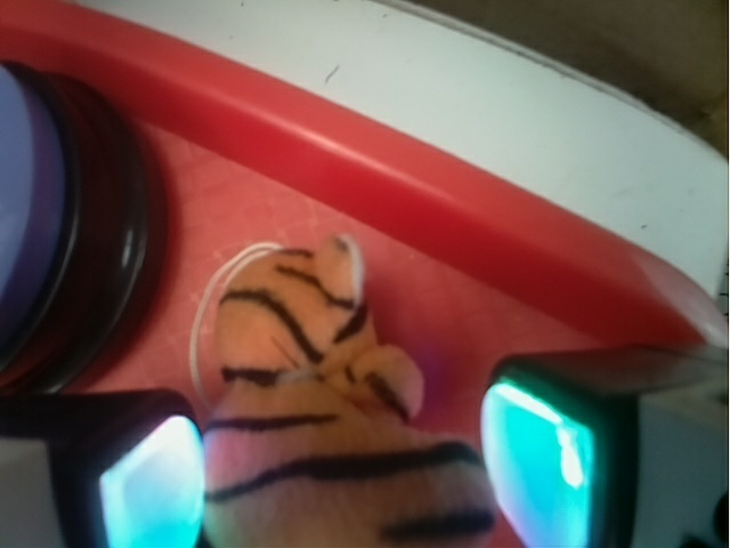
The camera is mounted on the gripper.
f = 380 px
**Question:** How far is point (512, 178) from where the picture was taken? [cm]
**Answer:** Somewhere near 9.1 cm.

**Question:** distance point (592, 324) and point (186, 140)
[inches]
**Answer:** Approximately 4.2 in.

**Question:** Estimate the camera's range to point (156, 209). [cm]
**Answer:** Depth: 8.6 cm.

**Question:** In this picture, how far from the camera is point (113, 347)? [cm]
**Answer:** 8.3 cm from the camera.

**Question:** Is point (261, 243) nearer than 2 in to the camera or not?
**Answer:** no

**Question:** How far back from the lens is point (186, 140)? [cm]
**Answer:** About 9.2 cm from the camera.

